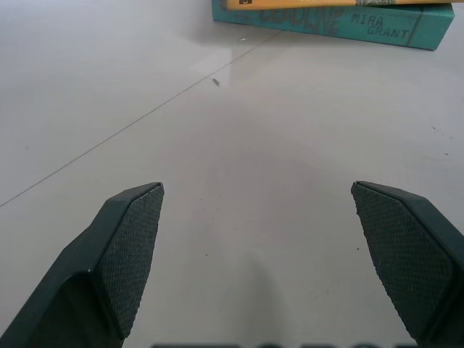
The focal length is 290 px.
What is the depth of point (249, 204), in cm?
16.2
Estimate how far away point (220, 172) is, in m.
0.18
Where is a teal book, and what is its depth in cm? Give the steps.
Pixel: (411, 25)
Endpoints: (239, 23), (448, 26)
Size in the image = sqrt((448 - 239)^2 + (26 - 23)^2) = 209 px
Physical size: about 20.5 cm
Depth = focal length * physical size / size in the image = 290 * 20.5 / 209 = 28.4 cm
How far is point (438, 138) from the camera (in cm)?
19.6
